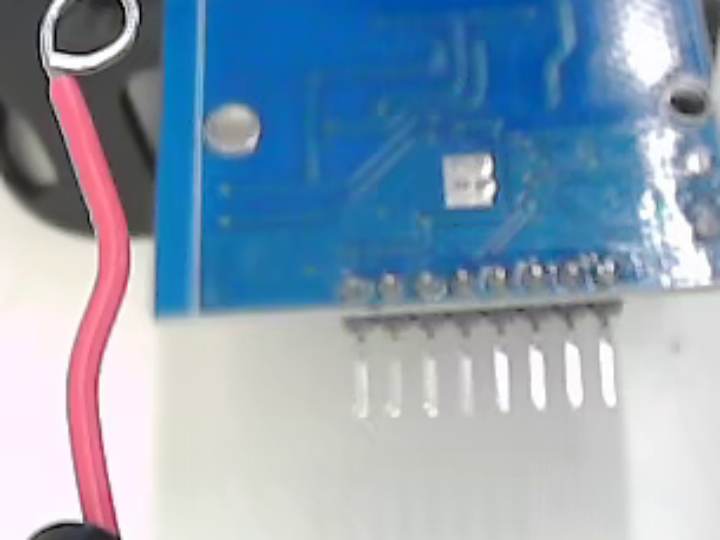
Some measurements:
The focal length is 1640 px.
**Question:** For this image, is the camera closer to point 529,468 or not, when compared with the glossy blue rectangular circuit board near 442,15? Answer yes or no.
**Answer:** no

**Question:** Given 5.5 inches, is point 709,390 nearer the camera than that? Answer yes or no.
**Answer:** no

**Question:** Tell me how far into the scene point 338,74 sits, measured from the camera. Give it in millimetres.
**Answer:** 255 millimetres

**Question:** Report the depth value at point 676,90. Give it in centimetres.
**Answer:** 24.8 centimetres

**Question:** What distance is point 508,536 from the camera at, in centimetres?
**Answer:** 29.4 centimetres

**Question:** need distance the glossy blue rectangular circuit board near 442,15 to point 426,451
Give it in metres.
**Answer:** 0.087 metres

